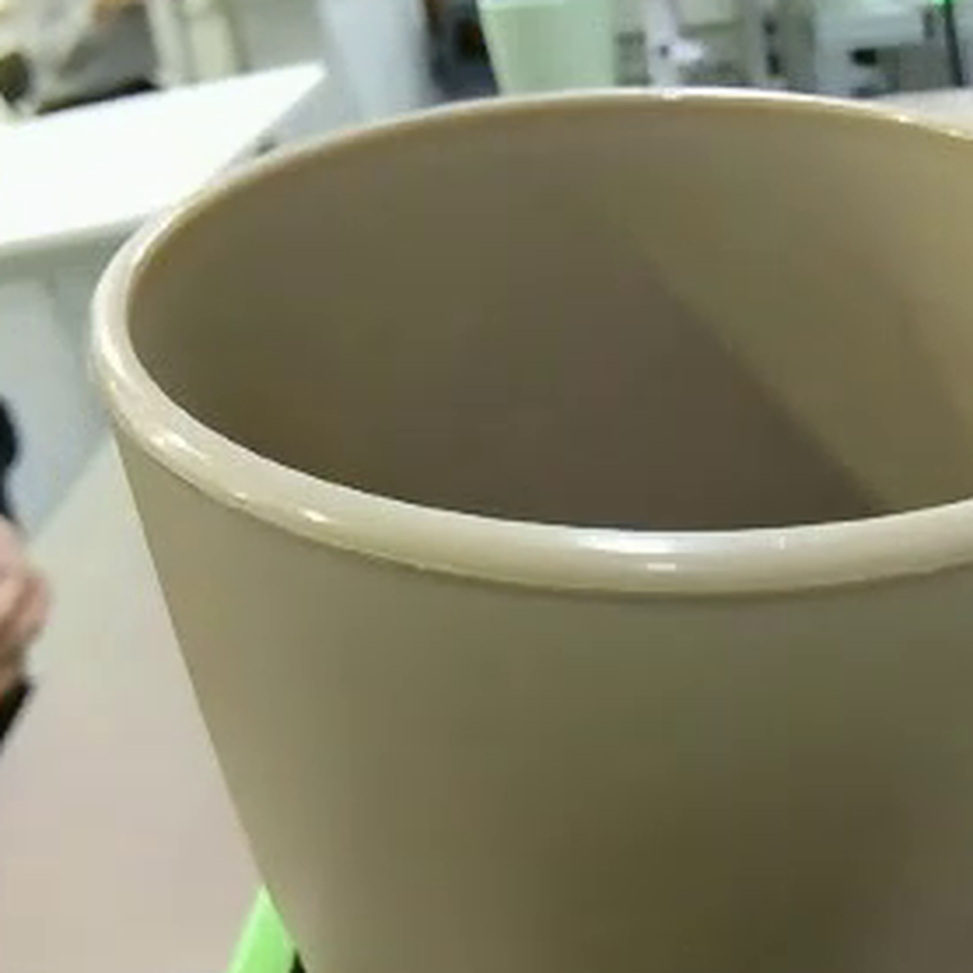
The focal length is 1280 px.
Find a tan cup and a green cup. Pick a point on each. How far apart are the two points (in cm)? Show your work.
Tan cup: pixel (670, 495), depth: about 13.1 cm
Green cup: pixel (551, 33), depth: about 78.7 cm
Gap across the image: about 25.9 cm
Depth gap = 78.7 - 13.1 = 65.6 cm
Straight-line distance = sqrt(gap across the image^2 + depth gap^2) = sqrt(25.9^2 + 65.6^2) = 70.5 cm
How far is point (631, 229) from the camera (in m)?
0.12
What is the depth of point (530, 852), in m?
0.07
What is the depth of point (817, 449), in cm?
12.6
